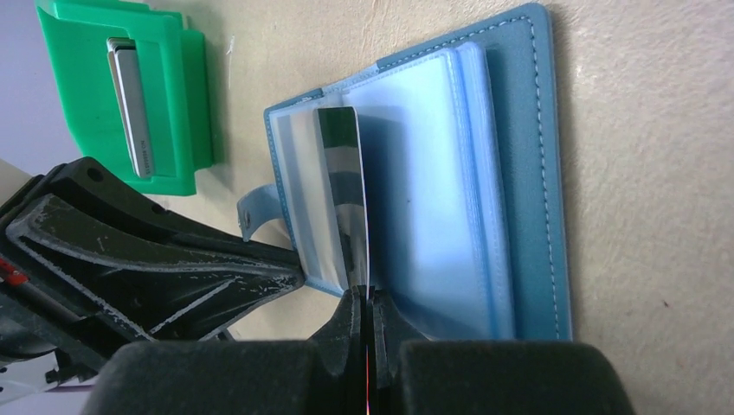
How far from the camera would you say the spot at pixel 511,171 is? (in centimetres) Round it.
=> Around 11 centimetres.
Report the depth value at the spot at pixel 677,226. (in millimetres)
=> Around 83 millimetres.
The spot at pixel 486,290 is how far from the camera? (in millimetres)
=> Around 118 millimetres.
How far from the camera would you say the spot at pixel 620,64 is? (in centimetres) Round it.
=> Around 8 centimetres.
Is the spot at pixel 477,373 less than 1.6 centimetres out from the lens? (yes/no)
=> No.
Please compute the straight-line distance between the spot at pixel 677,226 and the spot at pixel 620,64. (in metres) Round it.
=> Around 0.04 metres.
